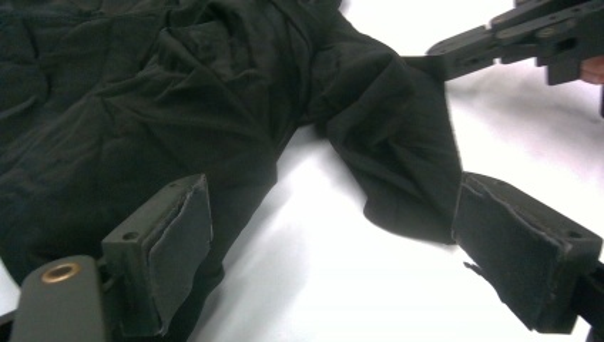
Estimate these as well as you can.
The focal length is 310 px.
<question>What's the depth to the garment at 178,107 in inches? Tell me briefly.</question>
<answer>5.7 inches or so.</answer>
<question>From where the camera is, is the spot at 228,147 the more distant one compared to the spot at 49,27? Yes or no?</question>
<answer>No</answer>
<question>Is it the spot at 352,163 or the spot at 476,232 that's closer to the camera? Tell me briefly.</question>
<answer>the spot at 476,232</answer>
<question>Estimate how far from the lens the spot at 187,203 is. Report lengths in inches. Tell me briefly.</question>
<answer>Close to 3.2 inches.</answer>
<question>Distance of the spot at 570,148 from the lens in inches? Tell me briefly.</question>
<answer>8.8 inches or so.</answer>
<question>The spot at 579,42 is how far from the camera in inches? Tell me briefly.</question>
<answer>Looks like 7.0 inches.</answer>
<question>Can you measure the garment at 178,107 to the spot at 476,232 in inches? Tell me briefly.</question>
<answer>Approximately 5.1 inches.</answer>
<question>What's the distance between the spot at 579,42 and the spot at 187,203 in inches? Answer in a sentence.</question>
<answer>It's about 9.0 inches.</answer>
